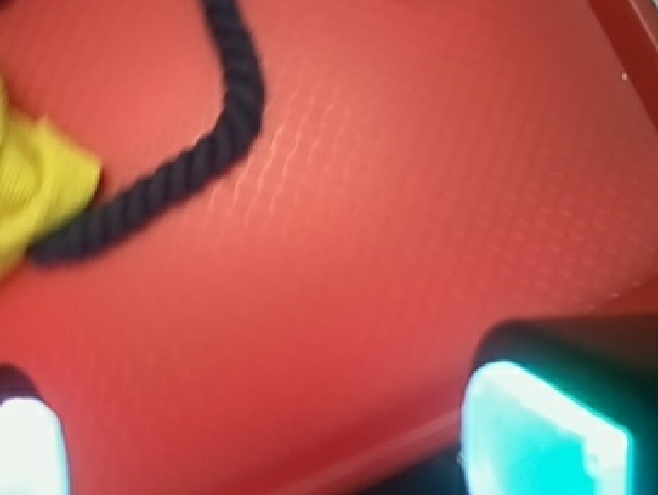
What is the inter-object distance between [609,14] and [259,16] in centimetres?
15.9

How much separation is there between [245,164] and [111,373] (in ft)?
0.351

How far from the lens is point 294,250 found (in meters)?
0.243

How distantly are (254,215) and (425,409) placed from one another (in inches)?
4.23

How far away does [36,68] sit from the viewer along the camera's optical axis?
23.5 cm

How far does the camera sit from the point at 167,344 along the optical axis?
0.237 meters

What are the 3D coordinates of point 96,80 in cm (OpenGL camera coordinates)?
(-10.4, 7.4, -23.7)

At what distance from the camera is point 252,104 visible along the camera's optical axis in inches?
9.30

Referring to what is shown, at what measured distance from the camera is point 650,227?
256 mm

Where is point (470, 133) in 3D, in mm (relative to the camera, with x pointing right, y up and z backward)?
(62, 50, -251)

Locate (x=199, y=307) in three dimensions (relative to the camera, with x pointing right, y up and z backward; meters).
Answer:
(-0.055, -0.026, -0.239)

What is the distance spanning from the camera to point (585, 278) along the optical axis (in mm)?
253

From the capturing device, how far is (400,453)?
0.753 ft

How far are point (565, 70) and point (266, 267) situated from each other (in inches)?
6.35

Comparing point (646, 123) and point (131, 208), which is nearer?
point (131, 208)

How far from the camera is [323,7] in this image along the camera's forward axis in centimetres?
24.7

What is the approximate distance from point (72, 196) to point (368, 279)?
5.03 inches

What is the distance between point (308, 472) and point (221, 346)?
62 millimetres

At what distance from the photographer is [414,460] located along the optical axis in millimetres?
231
